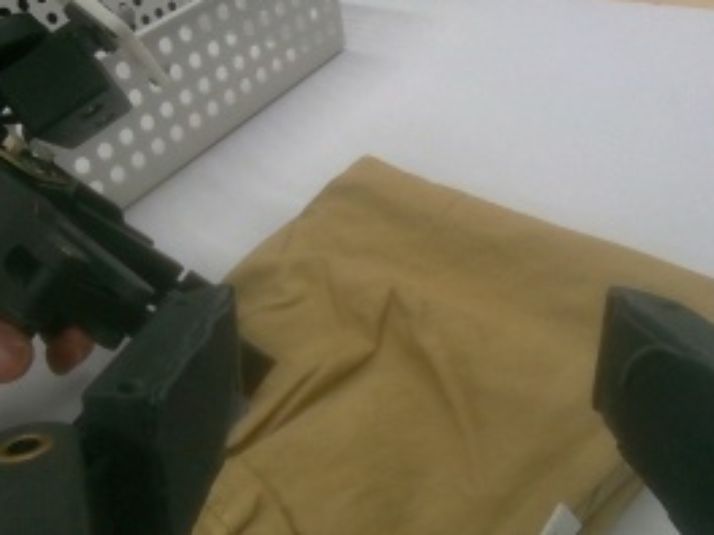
* **which farther the spot at pixel (169, 349) vs the spot at pixel (490, 163):** the spot at pixel (490, 163)
* **deeper of the spot at pixel (74, 168) and the spot at pixel (104, 36):** the spot at pixel (74, 168)
* **estimated depth of the spot at pixel (417, 128):** 352 mm
* **the spot at pixel (490, 163) to the spot at pixel (417, 128) straight line:** 59 mm
* **far object the spot at pixel (507, 109) vs the spot at pixel (639, 455):** the spot at pixel (507, 109)
* **the spot at pixel (169, 349) → the spot at pixel (639, 455) length:** 69 mm
